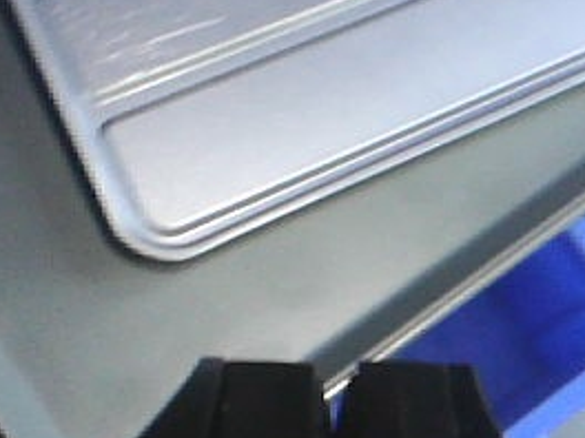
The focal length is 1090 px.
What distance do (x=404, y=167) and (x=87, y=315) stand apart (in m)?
0.104

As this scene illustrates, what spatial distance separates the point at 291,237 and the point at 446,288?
4.8 centimetres

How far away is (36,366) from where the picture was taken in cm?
30.3

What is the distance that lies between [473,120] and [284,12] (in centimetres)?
6.6

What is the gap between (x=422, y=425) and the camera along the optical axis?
0.343 feet

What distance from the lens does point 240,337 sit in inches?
12.18

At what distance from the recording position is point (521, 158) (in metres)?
0.331

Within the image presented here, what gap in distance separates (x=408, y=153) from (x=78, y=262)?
10.2 cm

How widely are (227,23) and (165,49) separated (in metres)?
0.020

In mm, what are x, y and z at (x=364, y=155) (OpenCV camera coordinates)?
(21, -19, 325)

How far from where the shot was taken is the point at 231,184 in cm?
31.8

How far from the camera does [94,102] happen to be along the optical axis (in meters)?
0.316

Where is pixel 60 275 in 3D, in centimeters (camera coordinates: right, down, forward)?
(-6.6, 1.6, 31.2)

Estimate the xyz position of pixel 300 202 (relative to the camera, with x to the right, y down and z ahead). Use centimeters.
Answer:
(0.2, -0.5, 31.9)

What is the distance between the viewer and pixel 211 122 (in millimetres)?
321

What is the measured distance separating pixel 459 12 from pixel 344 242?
81 mm

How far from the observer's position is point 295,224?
0.326m

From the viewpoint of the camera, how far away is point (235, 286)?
12.48 inches
